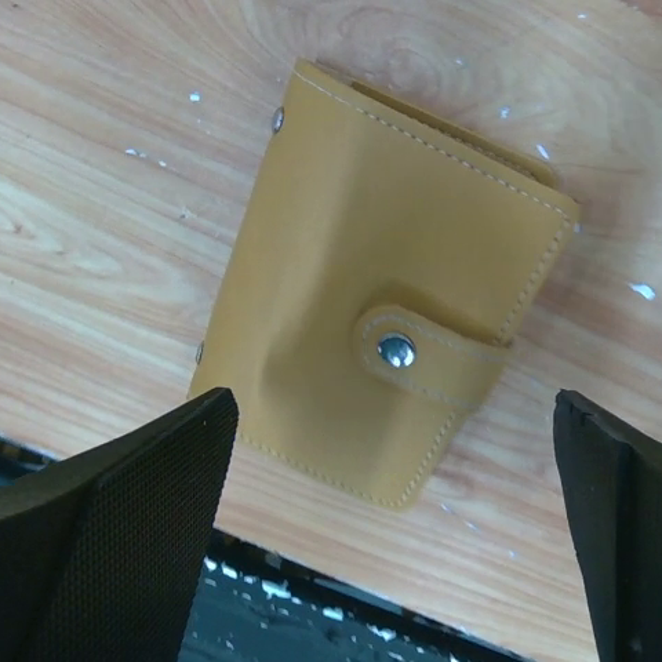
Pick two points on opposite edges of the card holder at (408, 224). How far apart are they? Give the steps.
True span: about 7.8 cm
Edge pixels: (238, 237), (507, 354)
Apparent span = sqrt((507 - 238)^2 + (354 - 237)^2) = 293 px
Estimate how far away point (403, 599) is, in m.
0.21
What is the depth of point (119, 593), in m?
0.09
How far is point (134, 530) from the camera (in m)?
0.10
